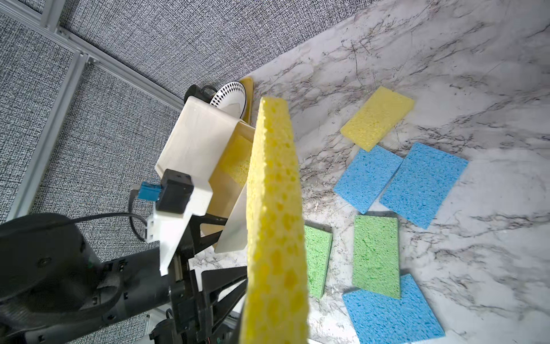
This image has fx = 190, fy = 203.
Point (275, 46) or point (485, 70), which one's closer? Point (485, 70) is closer to the camera.
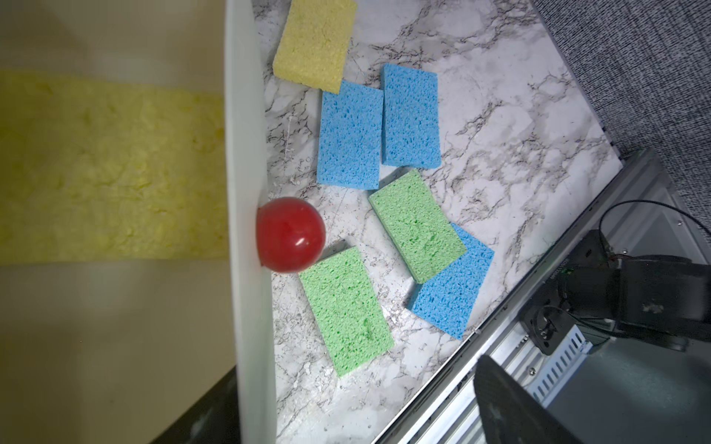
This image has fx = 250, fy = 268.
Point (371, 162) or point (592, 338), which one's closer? Point (371, 162) is closer to the camera.
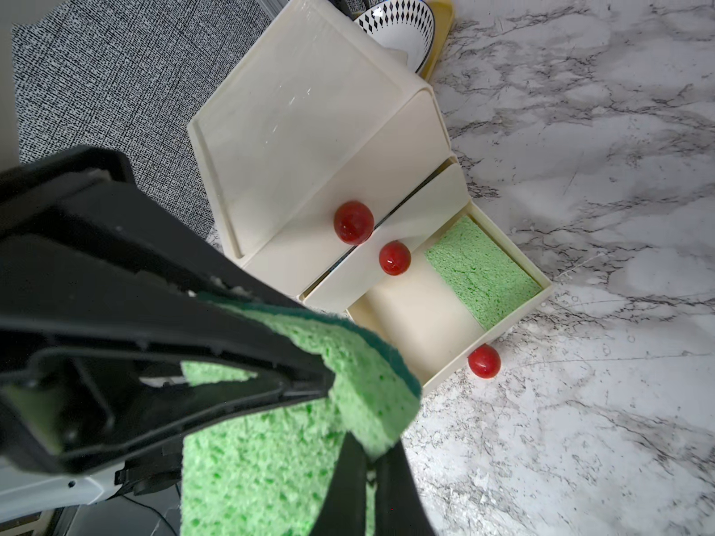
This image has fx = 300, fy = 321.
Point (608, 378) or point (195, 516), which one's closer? Point (195, 516) is closer to the camera.
